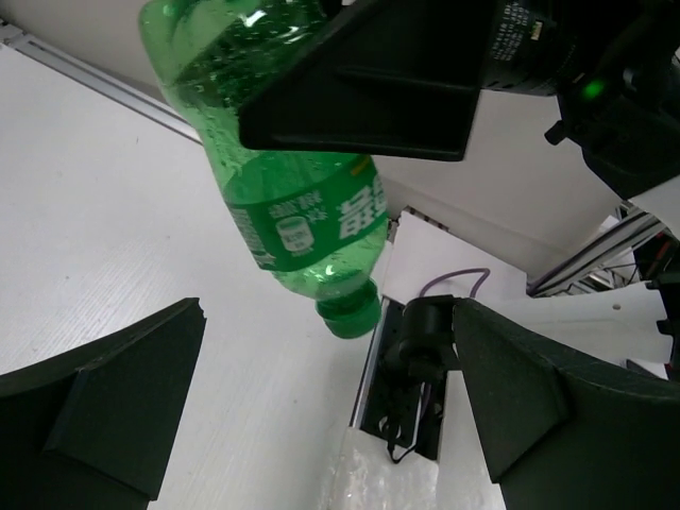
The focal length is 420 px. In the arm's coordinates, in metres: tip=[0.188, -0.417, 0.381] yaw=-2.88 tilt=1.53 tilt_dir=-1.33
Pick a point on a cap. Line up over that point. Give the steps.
Cap: pixel (351, 315)
Where the gripper would land: (204, 474)
Gap right in the picture ≈ 0.030 m
Gap up in the picture ≈ 0.027 m
Picture right, in the arm's axes = (cos(yaw), sin(yaw)) = (cos(-2.88), sin(-2.88)) = (-0.966, -0.259)
Picture up, in the arm's axes = (-sin(yaw), cos(yaw)) = (0.259, -0.966)
Move = gap right · picture right + gap up · picture up = 0.030 · (-0.966, -0.259) + 0.027 · (0.259, -0.966) = (-0.022, -0.034) m
Goal = tip + move = (0.188, -0.417) + (-0.022, -0.034) = (0.166, -0.451) m
Distance to move = √((-0.022)² + (-0.034)²) = 0.040 m
Lined up before moving (within 0.02 m)? 0.040 ≥ 0.02, so no
